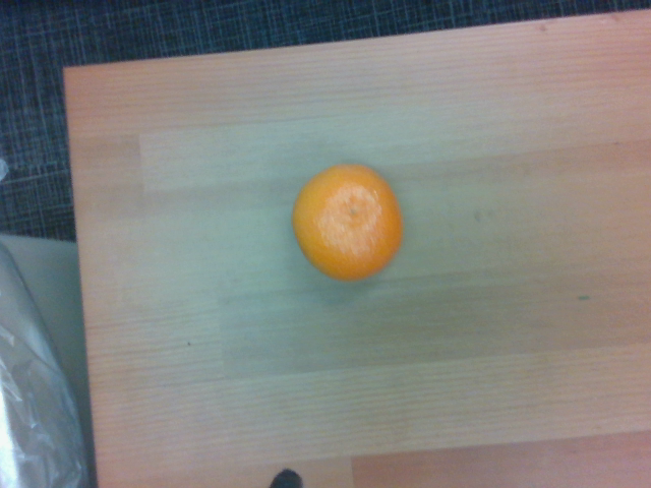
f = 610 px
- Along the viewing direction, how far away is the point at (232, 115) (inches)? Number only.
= 12.1
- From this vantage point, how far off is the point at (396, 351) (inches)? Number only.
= 12.0
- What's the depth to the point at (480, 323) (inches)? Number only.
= 12.1
